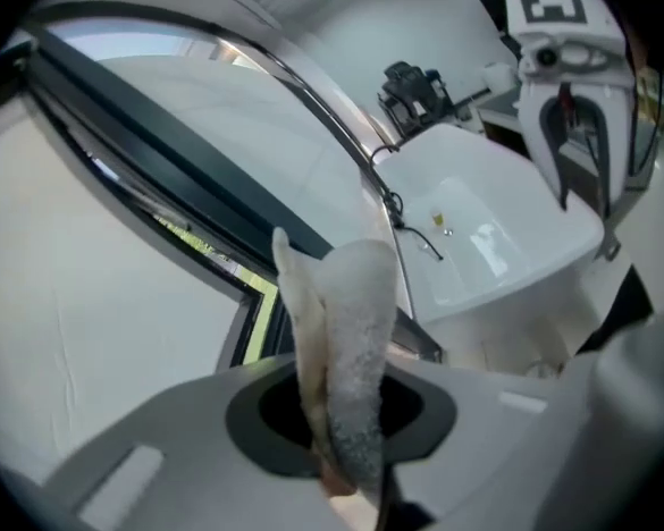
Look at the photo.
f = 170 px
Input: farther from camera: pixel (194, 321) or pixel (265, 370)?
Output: Pixel (194, 321).
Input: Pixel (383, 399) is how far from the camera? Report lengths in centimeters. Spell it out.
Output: Seven centimetres.
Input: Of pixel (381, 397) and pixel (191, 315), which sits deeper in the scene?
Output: Pixel (191, 315).
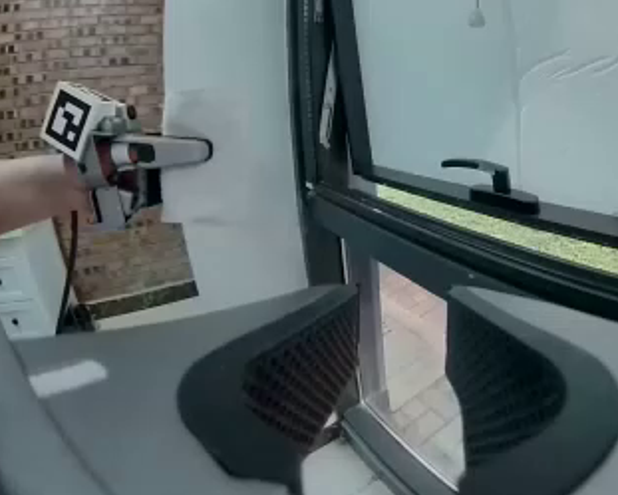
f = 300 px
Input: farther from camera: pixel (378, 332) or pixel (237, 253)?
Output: Pixel (378, 332).
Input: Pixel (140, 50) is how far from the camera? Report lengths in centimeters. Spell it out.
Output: One hundred thirty-six centimetres.
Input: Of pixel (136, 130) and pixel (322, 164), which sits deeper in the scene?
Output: Pixel (322, 164).
